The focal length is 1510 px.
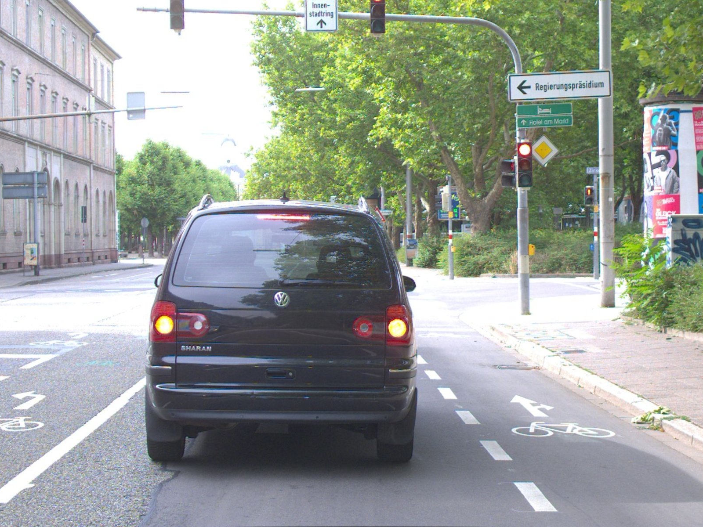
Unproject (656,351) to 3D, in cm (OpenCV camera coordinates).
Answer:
(363, 104, 1794)

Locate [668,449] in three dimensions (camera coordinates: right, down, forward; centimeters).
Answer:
(231, 135, 1096)

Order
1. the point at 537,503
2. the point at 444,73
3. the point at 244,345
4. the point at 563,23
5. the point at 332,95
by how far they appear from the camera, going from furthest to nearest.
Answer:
the point at 332,95
the point at 444,73
the point at 563,23
the point at 244,345
the point at 537,503

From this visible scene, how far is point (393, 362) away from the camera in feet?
29.7

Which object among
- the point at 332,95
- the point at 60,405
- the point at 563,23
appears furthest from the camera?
the point at 332,95

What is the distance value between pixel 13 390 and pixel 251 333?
594 cm

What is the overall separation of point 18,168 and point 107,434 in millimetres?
53464

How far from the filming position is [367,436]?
10002mm

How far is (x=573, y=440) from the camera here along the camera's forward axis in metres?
11.4

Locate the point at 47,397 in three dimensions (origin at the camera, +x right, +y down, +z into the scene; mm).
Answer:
(-2779, 1212, 13745)

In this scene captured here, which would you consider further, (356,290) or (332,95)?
(332,95)

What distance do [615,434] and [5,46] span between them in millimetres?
52285

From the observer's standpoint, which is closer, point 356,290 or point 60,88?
point 356,290

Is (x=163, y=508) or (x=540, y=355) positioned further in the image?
(x=540, y=355)

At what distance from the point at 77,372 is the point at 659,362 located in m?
6.45

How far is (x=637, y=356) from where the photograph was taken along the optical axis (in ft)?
57.8

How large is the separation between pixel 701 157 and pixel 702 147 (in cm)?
19

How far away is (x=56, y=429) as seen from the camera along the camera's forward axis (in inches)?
451

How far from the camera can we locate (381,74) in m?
56.9

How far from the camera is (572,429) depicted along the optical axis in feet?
39.3

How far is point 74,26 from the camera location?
76896 millimetres

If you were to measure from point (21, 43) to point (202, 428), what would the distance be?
187ft

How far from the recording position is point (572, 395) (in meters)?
14.7
